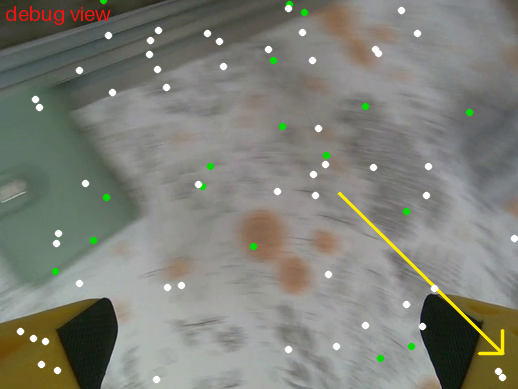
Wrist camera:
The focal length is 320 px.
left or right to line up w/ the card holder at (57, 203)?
Left, that's it.
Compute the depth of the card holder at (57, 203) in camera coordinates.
Maybe 18.5 centimeters.
